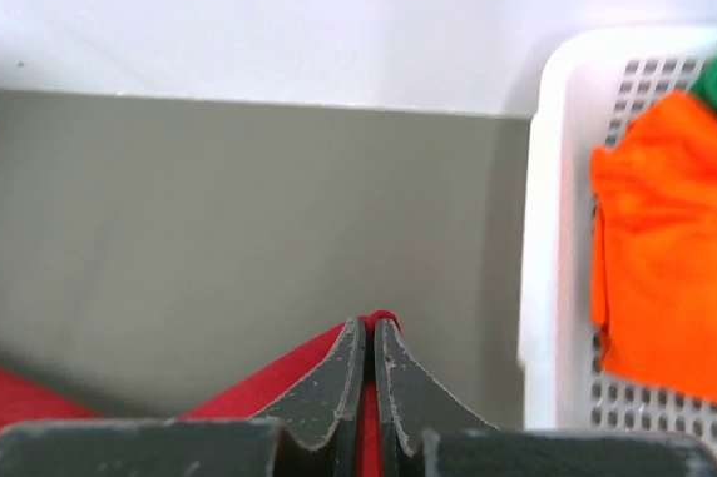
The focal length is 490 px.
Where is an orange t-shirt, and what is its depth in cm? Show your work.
Pixel: (690, 273)
Opposite edges: (688, 94), (688, 393)
Apparent size = 393 − 94 = 299 px
Real size ≈ 17.2 cm
Depth = focal length × real size ÷ apparent size = 490 × 17.2 ÷ 299 = 28.2 cm
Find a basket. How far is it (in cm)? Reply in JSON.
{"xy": [603, 78], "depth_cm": 30.1}
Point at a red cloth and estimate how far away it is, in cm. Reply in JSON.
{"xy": [13, 398], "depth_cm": 36.4}
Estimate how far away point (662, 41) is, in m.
0.285
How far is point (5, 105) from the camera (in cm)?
51.5
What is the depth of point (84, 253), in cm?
42.3
